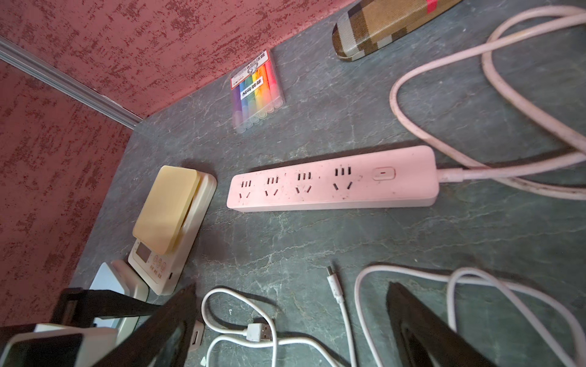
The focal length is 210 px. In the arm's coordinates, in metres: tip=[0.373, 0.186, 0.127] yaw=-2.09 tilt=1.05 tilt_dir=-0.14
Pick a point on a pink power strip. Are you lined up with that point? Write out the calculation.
Pink power strip: pixel (332, 180)
Going straight down, the gripper lands at: (359, 295)
Offset right in the image ≈ -0.005 m
Offset up in the image ≈ 0.094 m
Image right, in the arm's axes = (cos(yaw), sin(yaw)) = (cos(-2.09), sin(-2.09)) = (-0.496, -0.868)
Image up, in the arm's axes = (-sin(yaw), cos(yaw)) = (0.868, -0.496)
Move = offset right · image right + offset up · image up = -0.005 · (-0.496, -0.868) + 0.094 · (0.868, -0.496) = (0.084, -0.042) m
New position = tip + move = (0.373, 0.186) + (0.084, -0.042) = (0.457, 0.144) m
Length of the move = √(0.084² + (-0.042)²) = 0.094 m
Lined up (within 0.02 m)? 0.094 ≥ 0.02, so no
